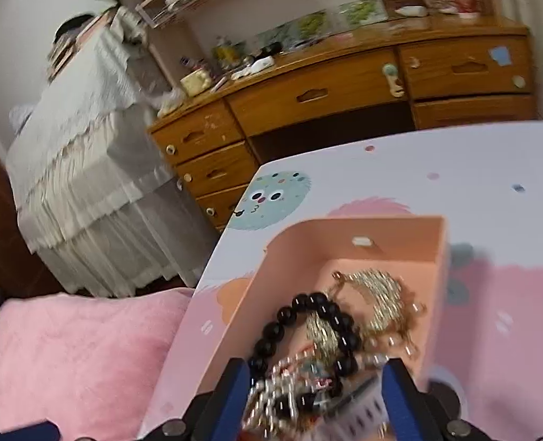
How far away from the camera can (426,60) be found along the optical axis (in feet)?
2.136

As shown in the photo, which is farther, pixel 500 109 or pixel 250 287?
pixel 500 109

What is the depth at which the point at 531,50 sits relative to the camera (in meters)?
0.513

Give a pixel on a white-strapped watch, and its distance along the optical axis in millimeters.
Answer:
(356, 417), 112 millimeters

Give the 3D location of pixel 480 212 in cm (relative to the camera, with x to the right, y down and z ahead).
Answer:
(17.9, -1.5, 23.9)

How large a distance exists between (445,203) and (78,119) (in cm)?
140.3

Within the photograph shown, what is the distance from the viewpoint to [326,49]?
0.760 meters

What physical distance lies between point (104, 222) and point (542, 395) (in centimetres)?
154.5

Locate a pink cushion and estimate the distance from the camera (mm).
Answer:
[67,356], 611 mm

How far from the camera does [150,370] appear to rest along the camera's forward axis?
480mm

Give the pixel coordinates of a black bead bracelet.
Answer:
(309, 309)

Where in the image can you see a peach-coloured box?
(438, 256)

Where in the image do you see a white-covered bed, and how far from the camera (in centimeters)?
[93,140], 113.6 centimeters

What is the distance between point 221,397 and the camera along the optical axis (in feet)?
0.289

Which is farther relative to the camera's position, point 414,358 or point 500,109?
point 500,109

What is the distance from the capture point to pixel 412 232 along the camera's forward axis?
211 millimetres

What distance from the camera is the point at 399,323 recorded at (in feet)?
0.625

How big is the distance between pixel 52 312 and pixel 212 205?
70.1cm

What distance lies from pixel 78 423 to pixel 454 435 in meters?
0.644

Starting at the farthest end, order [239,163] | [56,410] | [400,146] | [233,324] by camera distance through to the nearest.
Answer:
[239,163] → [56,410] → [400,146] → [233,324]

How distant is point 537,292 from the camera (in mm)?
161

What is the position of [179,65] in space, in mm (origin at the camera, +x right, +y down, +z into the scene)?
(-392, -654, 1200)
